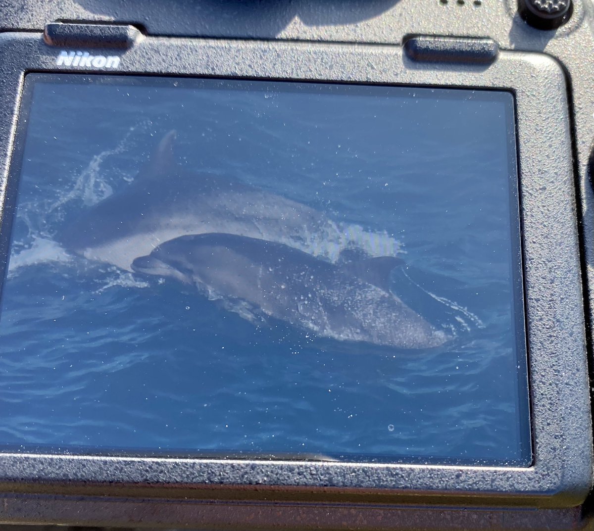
Camera-to-pixel [10, 423] range in cm?
Answer: 10.7cm
What distance separates the screen hinge cover at [91, 35] from the camera in cm?
Answer: 12.0cm
What's the distance from my viewpoint to the nikon logo in cm?
Answer: 11.9cm
Please estimate how far pixel [451, 337] lies from the screen hinge cover at [91, 35]. I need it in cm.
Answer: 6.2cm
What is the depth value of pixel [451, 337] in cm?
Answer: 10.9cm
Please report the distance between the lens and pixel [88, 278]. I need it in cm.
Answer: 11.1cm
depth from camera for pixel [498, 436]
I need it in cm.
Answer: 10.6cm
